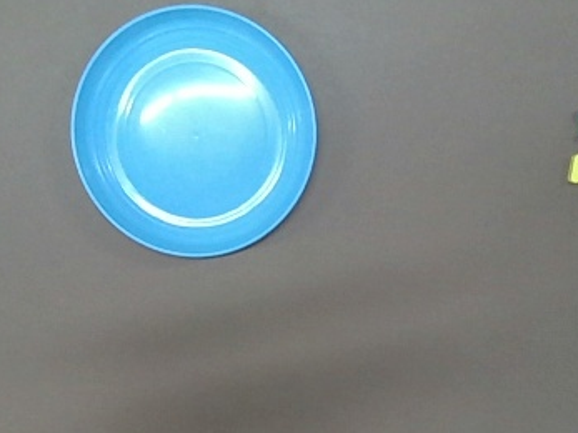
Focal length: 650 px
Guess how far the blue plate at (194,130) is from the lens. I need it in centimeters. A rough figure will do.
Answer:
54 cm
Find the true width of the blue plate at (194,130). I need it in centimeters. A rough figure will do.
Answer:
20 cm
